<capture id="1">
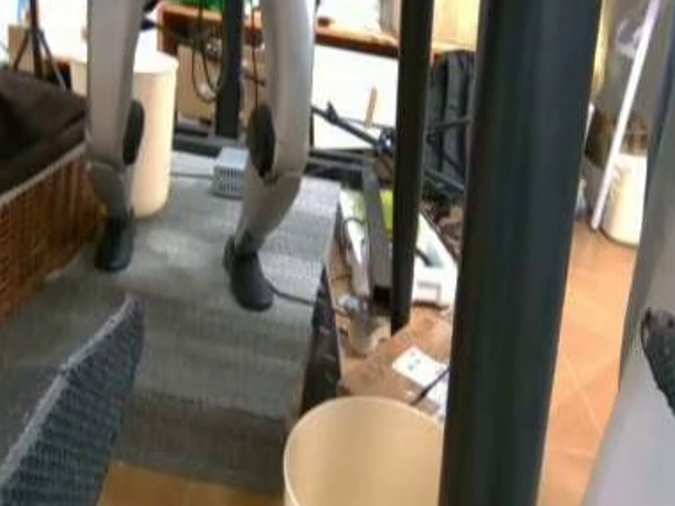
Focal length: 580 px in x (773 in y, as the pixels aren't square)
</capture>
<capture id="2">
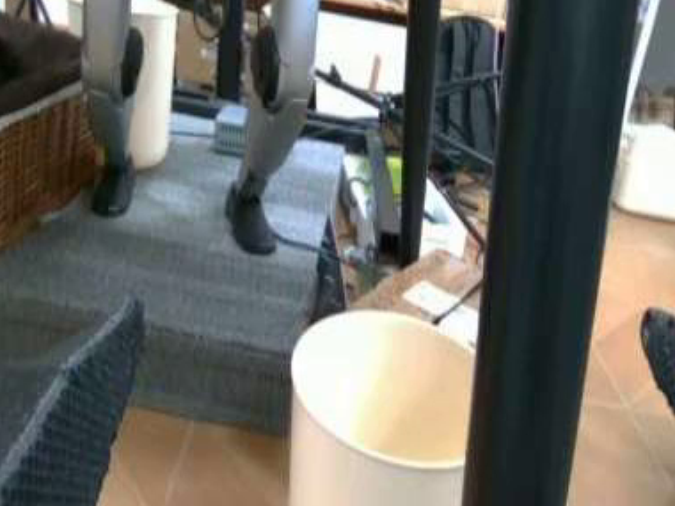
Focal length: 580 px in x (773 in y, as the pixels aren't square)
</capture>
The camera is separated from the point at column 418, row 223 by 95.6cm.
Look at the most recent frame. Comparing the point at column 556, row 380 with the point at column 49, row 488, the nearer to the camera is the point at column 49, row 488.
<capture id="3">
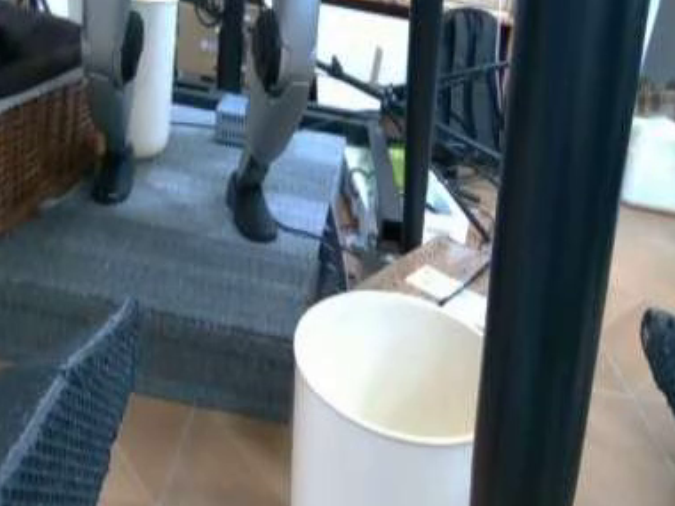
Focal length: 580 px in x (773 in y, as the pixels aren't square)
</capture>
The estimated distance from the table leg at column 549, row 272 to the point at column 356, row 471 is 32.7cm.
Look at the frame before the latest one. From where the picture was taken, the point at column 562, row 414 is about 25.1cm away.
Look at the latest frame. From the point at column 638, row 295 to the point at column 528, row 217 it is 145.3cm.
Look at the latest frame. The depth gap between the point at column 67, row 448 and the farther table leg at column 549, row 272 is 14.5cm.
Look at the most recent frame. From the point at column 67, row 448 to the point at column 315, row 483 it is 48.9cm.
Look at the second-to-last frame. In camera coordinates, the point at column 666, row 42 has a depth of 234.8cm.
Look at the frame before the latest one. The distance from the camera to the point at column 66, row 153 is 113.4cm.
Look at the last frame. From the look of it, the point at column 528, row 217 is 23.1cm from the camera.
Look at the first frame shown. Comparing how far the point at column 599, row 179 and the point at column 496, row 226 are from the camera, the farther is the point at column 599, row 179.
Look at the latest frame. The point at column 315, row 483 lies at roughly 55.2cm from the camera.
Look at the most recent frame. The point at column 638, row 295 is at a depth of 149.7cm.
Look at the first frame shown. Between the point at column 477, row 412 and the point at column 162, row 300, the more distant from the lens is the point at column 162, row 300.
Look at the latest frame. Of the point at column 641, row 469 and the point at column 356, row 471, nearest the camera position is the point at column 356, row 471.
